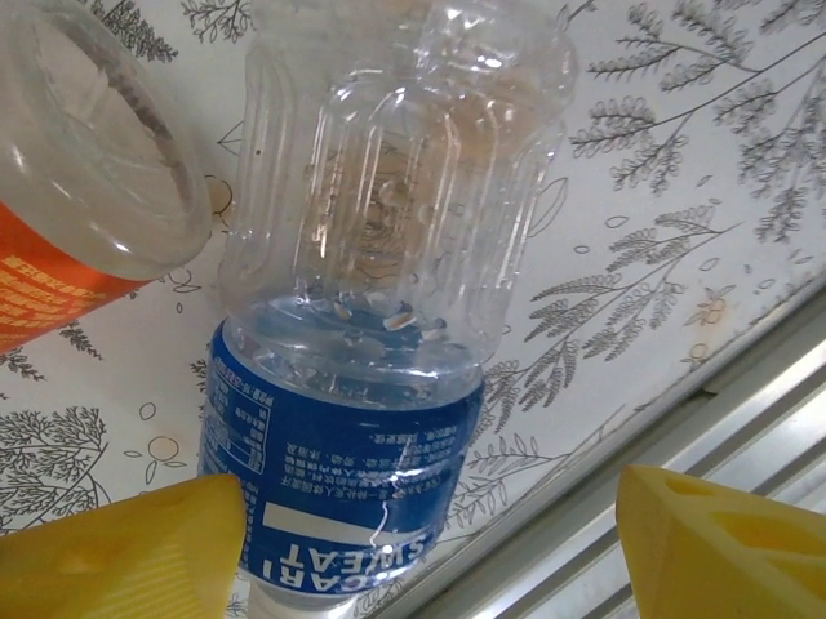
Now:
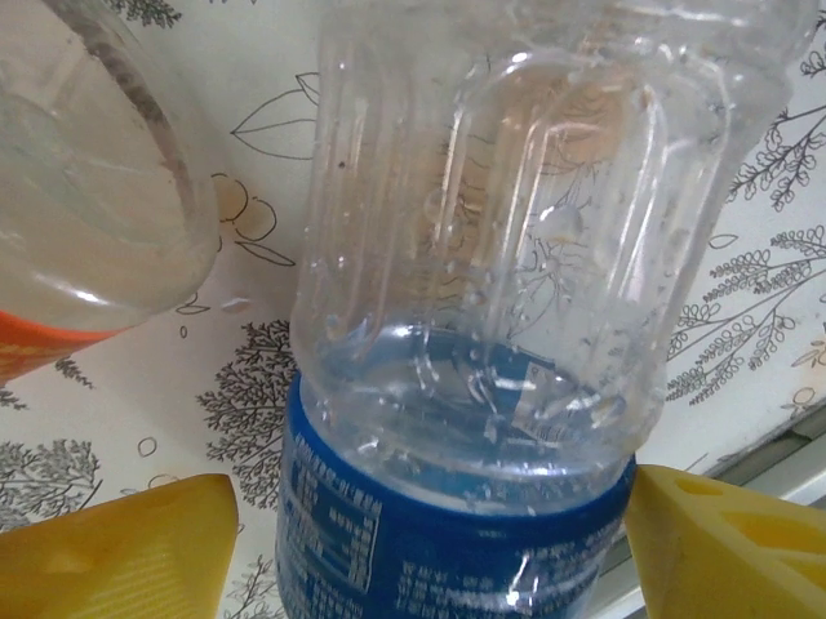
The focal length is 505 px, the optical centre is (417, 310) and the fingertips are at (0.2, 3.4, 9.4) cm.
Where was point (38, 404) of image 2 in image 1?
[54, 375]
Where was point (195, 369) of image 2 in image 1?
[188, 341]
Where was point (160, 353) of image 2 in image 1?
[159, 327]
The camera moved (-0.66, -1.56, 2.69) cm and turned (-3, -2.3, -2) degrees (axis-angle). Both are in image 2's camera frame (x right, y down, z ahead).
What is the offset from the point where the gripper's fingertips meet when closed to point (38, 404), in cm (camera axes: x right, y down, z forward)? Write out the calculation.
In image 1: (54, 375)
Lens distortion: small
Corrected for the turn = (54, 375) rotated by (3, 2.3, 2) degrees = (84, 335)
Shift in y = 335 − 404 = -69 px
Pixels from centre = 335 − 310 = 25 px
Depth = (focal length × move down − pixels from centre × move ahead) / shift = (505 × (-1.56) − 25 × 2.69) / (-69) = (-787.8 − 67.25) / (-69) = -855.05 / (-69) = 12.4 cm
Right of the camera ≈ -9.5 cm
Down from the camera ≈ 2.3 cm
From the fingertips = (right, down, depth) − fingertips = (-9.5, 2.3, 12.4) − (0.2, 3.4, 9.4) = (-9.7, -1.1, 3.0) cm
Is that point where the fingertips would close? no
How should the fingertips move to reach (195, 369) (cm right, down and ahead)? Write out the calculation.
In image 1: (188, 341)
Lens distortion: small
Corrected for the turn = (188, 341) rotated by (3, 2.3, 2) degrees = (212, 307)
Shift in y = 307 − 369 = -62 px
Pixels from centre = 307 − 310 = -3 px
Depth = (focal length × move down − pixels from centre × move ahead) / shift = (505 × (-1.56) − (-3) × 2.69) / (-62) = (-787.8 − (-8.07)) / (-62) = -779.73 / (-62) = 12.6 cm
Right of the camera = (x − centre x) × depth / focal length = (195 − 417) × 12.6 / 505 = -5.5 cm
Down from the camera = (y − centre y) × depth / focal length = (369 − 310) × 12.6 / 505 = 1.5 cm
From the fingertips = (right, down, depth) − fingertips = (-5.5, 1.5, 12.6) − (0.2, 3.4, 9.4) = (-5.7, -1.9, 3.2) cm
Is that point where the fingertips would close? no
